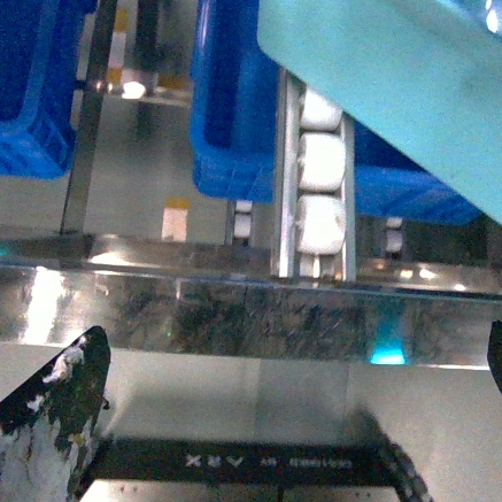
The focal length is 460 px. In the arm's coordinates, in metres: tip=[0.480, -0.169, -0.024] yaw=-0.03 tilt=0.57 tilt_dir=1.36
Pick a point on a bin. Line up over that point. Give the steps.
Bin: pixel (461, 64)
Where the gripper would land: (252, 289)
Offset right in the picture ≈ 0.074 m
Offset up in the picture ≈ 0.087 m
Picture right, in the arm's axes = (cos(yaw), sin(yaw)) = (cos(-0.03), sin(-0.03)) = (1.000, -0.030)
Picture up, in the arm's axes = (-sin(yaw), cos(yaw)) = (0.030, 1.000)
Move = offset right · picture right + offset up · picture up = 0.074 · (1.000, -0.030) + 0.087 · (0.030, 1.000) = (0.077, 0.085) m
Target = tip + move = (0.480, -0.169) + (0.077, 0.085) = (0.557, -0.084) m
Length of the move = √(0.077² + 0.085²) = 0.115 m
Lined up before the move (within 0.02 m)? 0.115 ≥ 0.02, so no
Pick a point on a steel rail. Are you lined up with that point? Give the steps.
Steel rail: pixel (231, 301)
Where the gripper would land: (252, 289)
Offset right in the picture ≈ -0.011 m
Offset up in the picture ≈ -0.005 m
Picture right, in the arm's axes = (cos(yaw), sin(yaw)) = (cos(-0.03), sin(-0.03)) = (1.000, -0.030)
Picture up, in the arm's axes = (-sin(yaw), cos(yaw)) = (0.030, 1.000)
Move = offset right · picture right + offset up · picture up = -0.011 · (1.000, -0.030) + (-0.005) · (0.030, 1.000) = (-0.011, -0.005) m
Target = tip + move = (0.480, -0.169) + (-0.011, -0.005) = (0.469, -0.174) m
Length of the move = √((-0.011)² + (-0.005)²) = 0.012 m
Lined up (within 0.02 m)? 0.012 < 0.02, so yes
